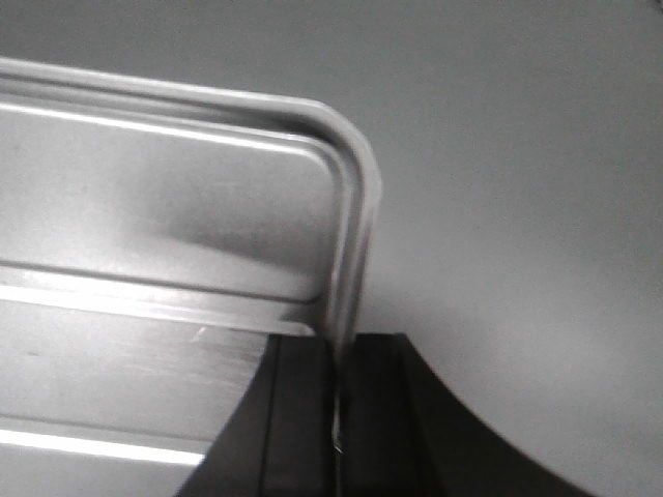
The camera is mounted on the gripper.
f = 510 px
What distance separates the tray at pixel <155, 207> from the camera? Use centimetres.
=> 12.5cm.
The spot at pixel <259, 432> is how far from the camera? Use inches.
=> About 3.2in from the camera.
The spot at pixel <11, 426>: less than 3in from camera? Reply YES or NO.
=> NO
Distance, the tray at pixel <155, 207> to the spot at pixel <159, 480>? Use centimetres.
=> About 9.1cm.
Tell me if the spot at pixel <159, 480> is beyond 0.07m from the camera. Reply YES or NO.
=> YES
